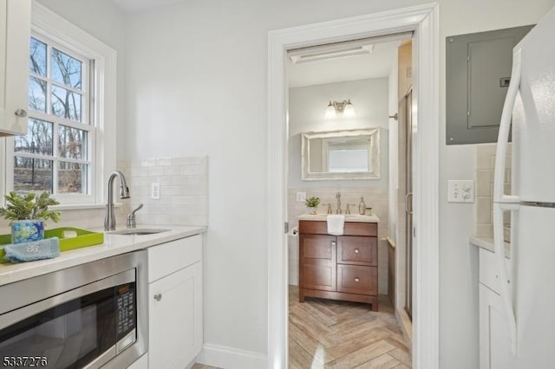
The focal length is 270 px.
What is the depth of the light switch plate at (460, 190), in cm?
144.4
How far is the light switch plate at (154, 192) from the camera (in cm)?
200.2
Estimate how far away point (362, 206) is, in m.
3.158
